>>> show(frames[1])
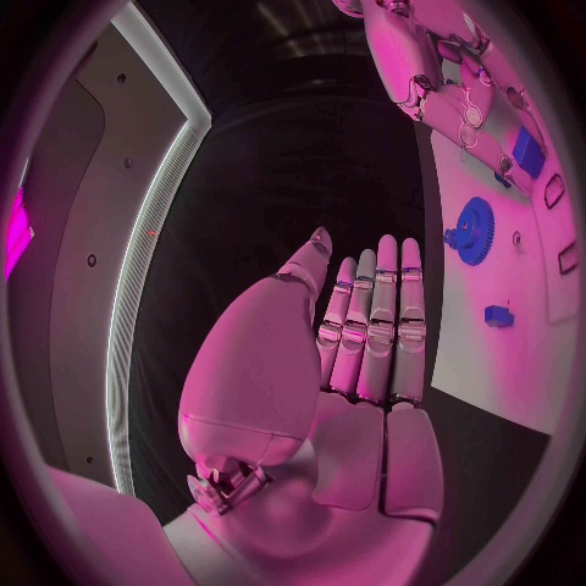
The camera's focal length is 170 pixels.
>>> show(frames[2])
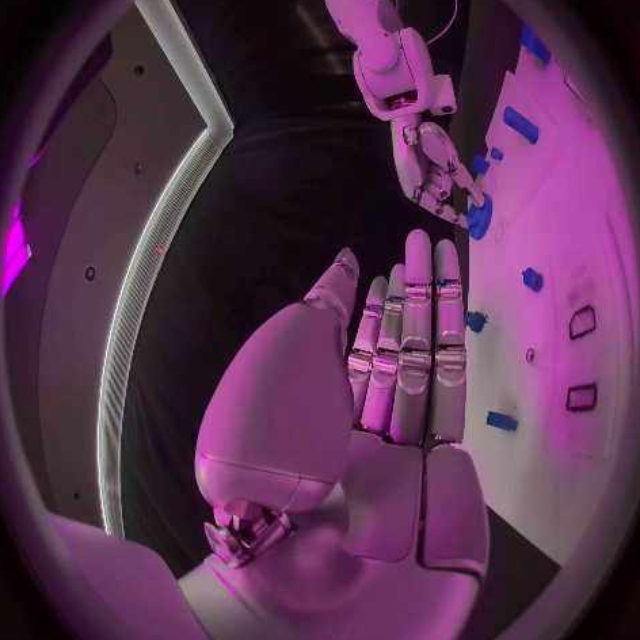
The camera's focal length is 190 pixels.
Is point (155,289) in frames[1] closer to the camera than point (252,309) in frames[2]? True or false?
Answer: False
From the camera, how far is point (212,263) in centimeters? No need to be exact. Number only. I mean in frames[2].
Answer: 78
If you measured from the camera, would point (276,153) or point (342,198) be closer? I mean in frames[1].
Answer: point (342,198)
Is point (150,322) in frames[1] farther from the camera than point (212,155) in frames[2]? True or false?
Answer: False
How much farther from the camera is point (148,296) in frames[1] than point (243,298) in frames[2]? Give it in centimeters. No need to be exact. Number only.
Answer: 16
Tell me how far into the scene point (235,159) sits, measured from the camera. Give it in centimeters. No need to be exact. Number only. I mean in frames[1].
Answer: 80
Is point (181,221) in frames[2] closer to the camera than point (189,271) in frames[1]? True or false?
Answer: False
